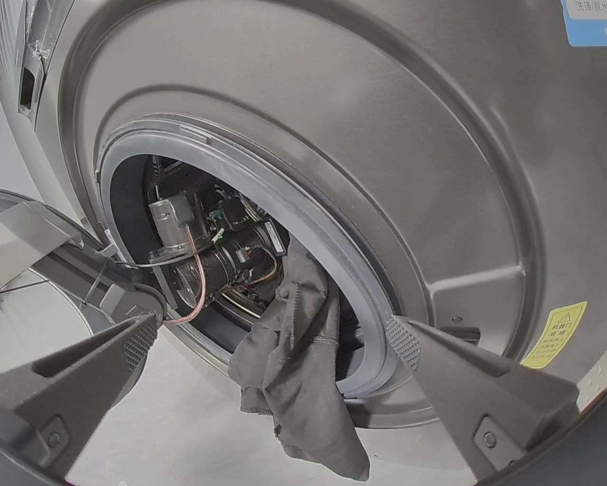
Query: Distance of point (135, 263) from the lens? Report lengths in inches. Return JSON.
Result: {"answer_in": 11.2}
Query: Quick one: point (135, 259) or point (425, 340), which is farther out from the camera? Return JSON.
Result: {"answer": "point (135, 259)"}
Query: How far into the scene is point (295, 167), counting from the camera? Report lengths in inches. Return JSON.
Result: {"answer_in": 3.9}
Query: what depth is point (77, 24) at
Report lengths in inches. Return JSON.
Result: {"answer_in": 2.8}
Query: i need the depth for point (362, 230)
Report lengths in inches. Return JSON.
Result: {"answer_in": 4.1}
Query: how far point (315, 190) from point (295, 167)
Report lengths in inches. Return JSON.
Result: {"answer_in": 0.5}
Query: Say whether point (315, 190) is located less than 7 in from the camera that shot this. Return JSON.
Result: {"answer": true}
